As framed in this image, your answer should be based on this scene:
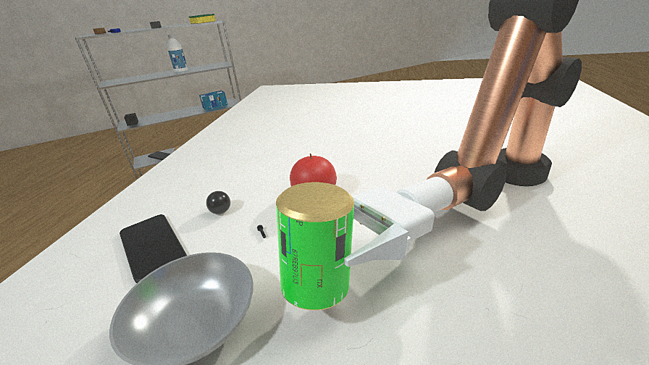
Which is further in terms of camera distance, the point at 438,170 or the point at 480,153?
the point at 438,170

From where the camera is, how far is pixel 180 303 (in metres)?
0.389

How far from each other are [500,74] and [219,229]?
45.9cm

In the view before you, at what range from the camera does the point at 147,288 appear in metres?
0.380

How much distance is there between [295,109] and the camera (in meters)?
1.015

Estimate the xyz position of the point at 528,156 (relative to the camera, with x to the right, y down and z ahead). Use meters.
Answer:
(0.341, -0.043, 0.540)

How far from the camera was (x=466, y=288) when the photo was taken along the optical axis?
0.380 meters

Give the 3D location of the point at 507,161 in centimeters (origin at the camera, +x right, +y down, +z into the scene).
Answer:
(31.8, -3.7, 56.0)

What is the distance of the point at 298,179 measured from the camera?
524 millimetres

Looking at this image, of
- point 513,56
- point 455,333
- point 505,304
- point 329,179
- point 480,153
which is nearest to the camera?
point 455,333

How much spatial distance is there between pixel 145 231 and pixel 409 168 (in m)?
0.480

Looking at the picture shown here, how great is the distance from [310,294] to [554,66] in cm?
45.4

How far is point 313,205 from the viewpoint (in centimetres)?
29.0

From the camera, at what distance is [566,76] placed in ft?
1.502

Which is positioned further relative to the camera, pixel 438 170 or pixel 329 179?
pixel 329 179

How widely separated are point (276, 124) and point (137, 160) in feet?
4.130

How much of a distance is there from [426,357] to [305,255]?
0.159 metres

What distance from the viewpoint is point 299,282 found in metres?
0.304

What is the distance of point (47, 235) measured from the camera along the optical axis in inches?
63.88

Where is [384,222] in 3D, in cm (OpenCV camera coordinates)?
(6.6, 4.4, 35.4)

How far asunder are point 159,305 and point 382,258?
0.876 ft

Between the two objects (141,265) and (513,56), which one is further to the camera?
(141,265)

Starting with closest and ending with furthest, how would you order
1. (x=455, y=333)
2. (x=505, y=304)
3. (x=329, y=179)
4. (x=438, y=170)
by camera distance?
1. (x=455, y=333)
2. (x=505, y=304)
3. (x=438, y=170)
4. (x=329, y=179)
